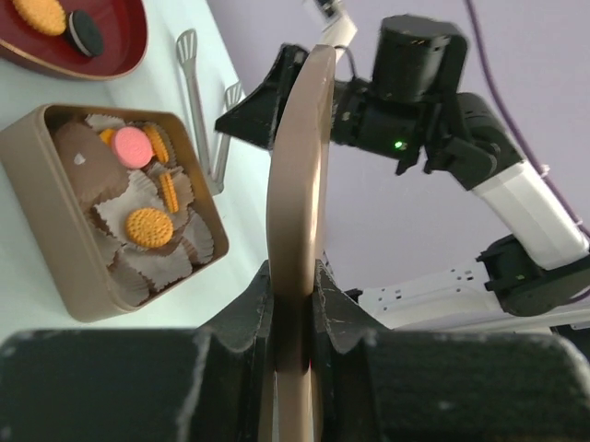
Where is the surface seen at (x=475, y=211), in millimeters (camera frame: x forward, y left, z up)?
(795, -393, 28)

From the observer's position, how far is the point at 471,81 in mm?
709

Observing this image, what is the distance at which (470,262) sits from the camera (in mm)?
506

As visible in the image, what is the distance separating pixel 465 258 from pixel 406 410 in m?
0.895

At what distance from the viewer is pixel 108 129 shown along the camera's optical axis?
1.226 ft

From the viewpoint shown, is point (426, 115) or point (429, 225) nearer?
point (426, 115)

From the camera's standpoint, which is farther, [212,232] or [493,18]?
[493,18]

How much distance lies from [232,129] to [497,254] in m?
0.376

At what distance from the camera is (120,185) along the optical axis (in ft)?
1.095

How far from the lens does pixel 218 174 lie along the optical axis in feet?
1.806

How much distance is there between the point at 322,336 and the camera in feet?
0.237

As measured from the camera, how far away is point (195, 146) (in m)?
0.550

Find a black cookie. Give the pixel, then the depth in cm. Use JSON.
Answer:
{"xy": [86, 31], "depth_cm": 38.6}

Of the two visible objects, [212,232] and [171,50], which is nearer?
[212,232]

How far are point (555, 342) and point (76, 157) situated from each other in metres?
0.353

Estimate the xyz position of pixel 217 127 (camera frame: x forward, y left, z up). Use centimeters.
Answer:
(39.3, 8.9, 10.5)

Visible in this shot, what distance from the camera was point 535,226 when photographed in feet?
1.274

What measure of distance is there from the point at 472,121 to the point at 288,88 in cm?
16.8
